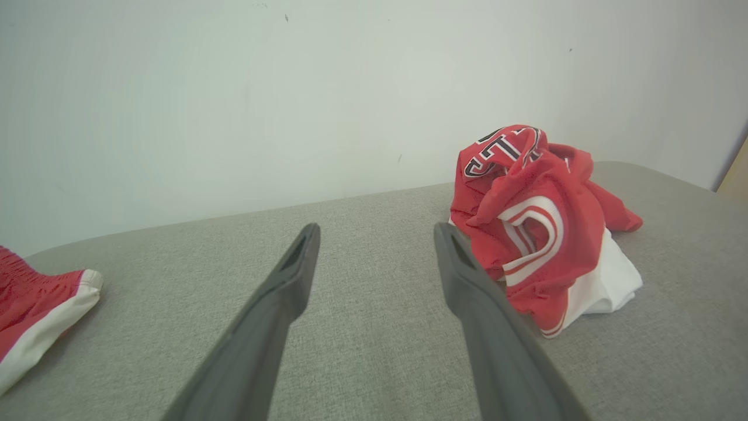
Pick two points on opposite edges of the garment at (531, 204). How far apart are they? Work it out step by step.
Actual span ~ 18.4 cm
Edge pixels: (482, 139), (613, 310)
Apparent span = sqrt((613 - 482)**2 + (310 - 139)**2) = 215 px
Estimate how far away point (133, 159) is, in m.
0.477
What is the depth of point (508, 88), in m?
0.596
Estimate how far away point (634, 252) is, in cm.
28.9
